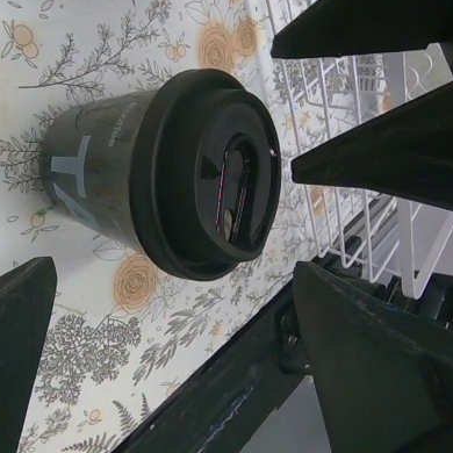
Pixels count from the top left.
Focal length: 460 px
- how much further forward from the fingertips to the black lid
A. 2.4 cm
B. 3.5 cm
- B. 3.5 cm
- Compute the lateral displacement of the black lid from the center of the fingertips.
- 1.1 cm to the right.
